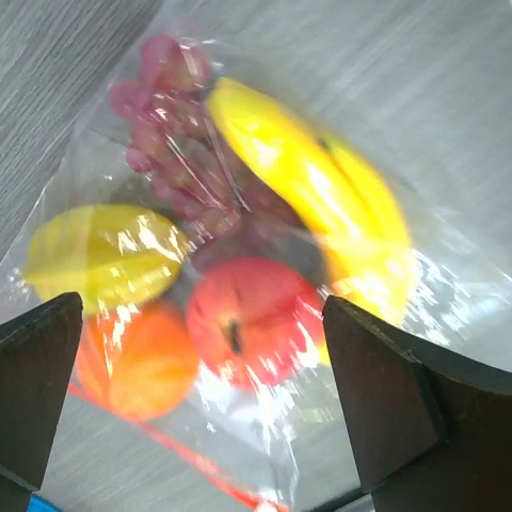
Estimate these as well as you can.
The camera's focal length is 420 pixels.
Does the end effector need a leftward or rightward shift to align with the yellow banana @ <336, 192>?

Right.

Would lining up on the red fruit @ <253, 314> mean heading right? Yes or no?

Yes.

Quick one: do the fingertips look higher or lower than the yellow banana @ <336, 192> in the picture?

Lower.

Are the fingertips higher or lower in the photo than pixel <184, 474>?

Higher.

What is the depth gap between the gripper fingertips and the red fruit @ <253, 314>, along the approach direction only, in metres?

About 0.033 metres.

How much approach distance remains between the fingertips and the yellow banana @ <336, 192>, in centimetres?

About 6.1 centimetres.

